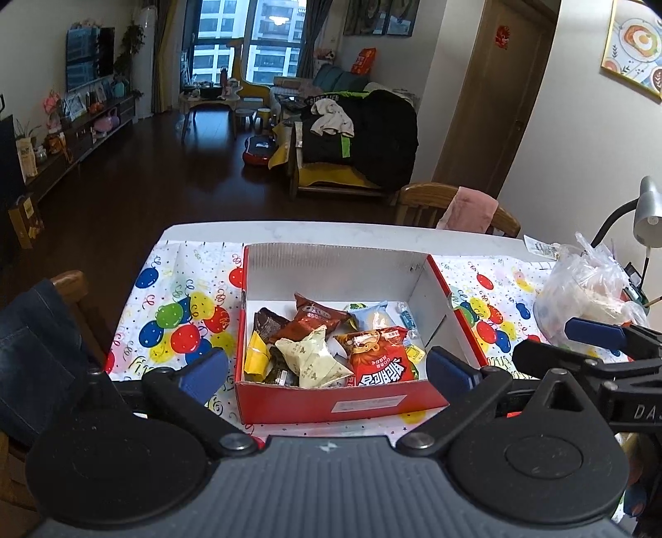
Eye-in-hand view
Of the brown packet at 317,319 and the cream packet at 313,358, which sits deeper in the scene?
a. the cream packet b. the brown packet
b
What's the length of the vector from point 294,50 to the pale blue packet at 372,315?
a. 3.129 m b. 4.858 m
b
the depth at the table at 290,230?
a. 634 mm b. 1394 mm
a
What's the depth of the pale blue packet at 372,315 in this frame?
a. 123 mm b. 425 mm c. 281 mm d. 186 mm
b
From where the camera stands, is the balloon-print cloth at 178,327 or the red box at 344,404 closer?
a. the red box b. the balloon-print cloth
a
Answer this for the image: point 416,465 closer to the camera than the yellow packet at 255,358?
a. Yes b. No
a
